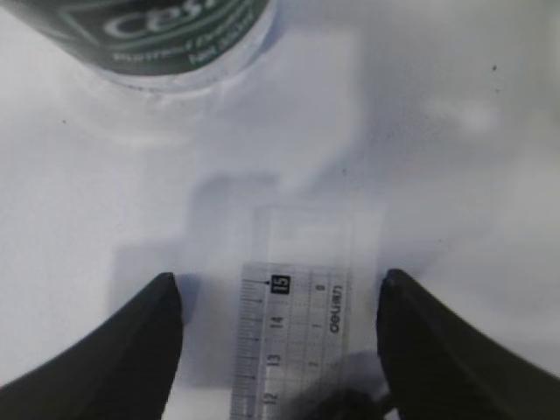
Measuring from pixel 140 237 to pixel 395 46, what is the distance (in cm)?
9.4

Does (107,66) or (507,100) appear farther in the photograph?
(507,100)

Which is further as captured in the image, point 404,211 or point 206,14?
point 404,211

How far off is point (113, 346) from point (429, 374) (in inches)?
2.40

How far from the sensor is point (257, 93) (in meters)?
0.127

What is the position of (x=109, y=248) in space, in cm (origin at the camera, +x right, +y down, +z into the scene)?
(-5.0, 1.6, 12.6)

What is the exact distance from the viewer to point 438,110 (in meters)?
0.128

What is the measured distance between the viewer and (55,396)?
0.212 ft

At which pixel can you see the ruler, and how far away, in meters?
(293, 332), 0.126 meters

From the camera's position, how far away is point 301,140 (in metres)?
0.127

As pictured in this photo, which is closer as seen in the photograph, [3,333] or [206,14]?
[206,14]

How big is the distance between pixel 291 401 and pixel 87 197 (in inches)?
3.30

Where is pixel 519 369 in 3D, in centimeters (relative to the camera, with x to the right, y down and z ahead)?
(4.0, 3.0, 7.2)

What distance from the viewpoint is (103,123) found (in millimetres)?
126

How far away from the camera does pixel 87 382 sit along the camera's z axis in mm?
69

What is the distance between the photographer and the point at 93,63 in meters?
0.089

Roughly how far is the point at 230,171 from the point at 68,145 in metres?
0.047

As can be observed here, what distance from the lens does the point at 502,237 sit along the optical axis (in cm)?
12.8
